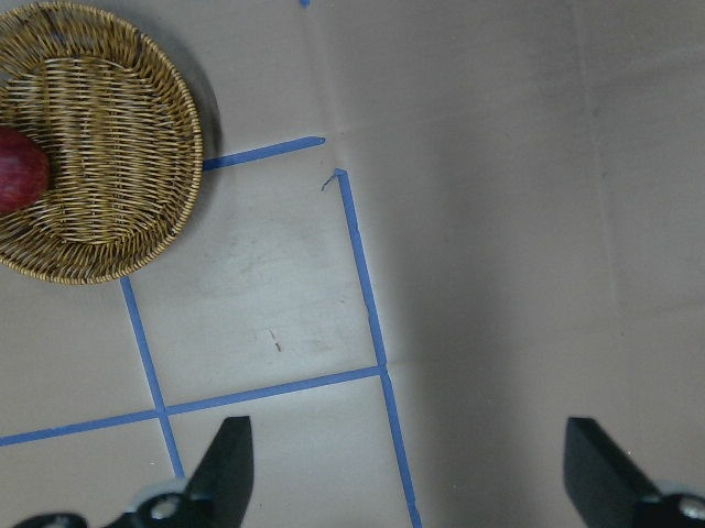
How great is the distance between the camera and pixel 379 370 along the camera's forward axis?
527mm

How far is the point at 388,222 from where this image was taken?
50.0 centimetres

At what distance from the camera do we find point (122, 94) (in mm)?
477

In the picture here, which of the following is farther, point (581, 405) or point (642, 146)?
point (581, 405)

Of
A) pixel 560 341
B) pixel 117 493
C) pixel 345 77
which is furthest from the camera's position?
pixel 117 493

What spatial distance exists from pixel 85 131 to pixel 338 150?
0.239m

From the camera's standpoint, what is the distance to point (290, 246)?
19.92 inches

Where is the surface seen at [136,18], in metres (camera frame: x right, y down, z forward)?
(-0.208, -0.226, 0.470)

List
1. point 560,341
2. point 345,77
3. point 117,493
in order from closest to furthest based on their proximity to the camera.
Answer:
point 345,77 → point 560,341 → point 117,493

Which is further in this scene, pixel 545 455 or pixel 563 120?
pixel 545 455

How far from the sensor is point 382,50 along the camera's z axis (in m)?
0.470

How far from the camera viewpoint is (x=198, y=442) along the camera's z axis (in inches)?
21.49

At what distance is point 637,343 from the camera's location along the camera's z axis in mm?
519

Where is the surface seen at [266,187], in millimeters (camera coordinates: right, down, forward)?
(-93, -74, 496)

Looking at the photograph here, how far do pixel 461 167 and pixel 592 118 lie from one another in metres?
0.129

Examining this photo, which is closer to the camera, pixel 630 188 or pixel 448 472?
pixel 630 188

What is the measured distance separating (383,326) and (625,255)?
0.808 feet

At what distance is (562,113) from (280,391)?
388 mm

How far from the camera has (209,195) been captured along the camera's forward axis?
0.497 meters

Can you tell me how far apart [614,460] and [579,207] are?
0.418 meters

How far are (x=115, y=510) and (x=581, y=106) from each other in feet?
2.099

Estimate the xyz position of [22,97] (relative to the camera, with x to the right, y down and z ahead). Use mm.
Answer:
(-318, -156, 479)

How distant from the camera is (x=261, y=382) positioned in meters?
0.533
